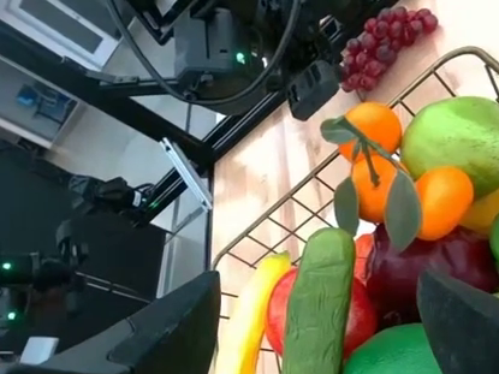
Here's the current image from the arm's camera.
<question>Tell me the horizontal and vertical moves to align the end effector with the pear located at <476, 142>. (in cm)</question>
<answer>right by 10.2 centimeters / up by 1.8 centimeters</answer>
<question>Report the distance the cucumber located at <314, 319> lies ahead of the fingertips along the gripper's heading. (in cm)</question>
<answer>8.2 centimeters</answer>
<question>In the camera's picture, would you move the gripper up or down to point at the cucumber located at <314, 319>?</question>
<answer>down</answer>
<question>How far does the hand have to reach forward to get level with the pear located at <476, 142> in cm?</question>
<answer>12.8 centimeters</answer>
